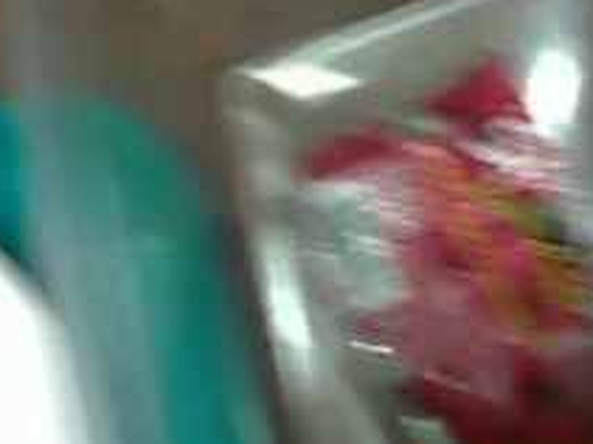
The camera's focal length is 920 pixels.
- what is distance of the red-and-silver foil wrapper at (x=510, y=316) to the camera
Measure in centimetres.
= 23.3
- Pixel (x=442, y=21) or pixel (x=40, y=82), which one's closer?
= pixel (x=40, y=82)
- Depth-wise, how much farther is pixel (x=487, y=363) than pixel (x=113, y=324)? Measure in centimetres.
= 7.3
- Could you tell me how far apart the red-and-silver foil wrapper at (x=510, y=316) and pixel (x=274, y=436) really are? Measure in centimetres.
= 6.7
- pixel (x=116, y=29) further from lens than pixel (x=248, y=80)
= no
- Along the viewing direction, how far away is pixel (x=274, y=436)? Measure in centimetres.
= 23.8
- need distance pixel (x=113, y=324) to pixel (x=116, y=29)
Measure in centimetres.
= 6.4
